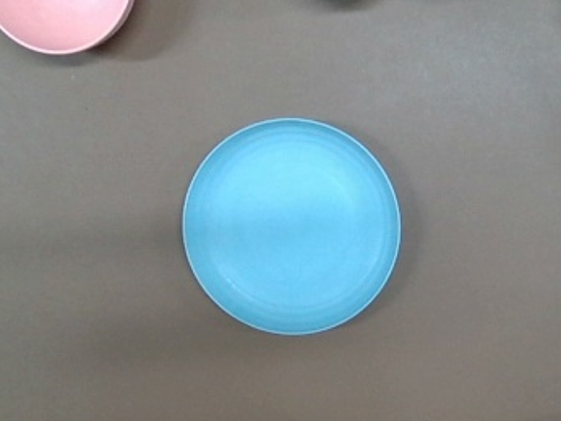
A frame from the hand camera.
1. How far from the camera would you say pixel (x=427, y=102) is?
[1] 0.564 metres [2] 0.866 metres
[1]
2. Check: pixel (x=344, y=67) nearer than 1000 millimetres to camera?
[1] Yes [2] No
[1]
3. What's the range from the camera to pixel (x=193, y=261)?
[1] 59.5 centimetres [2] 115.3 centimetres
[1]
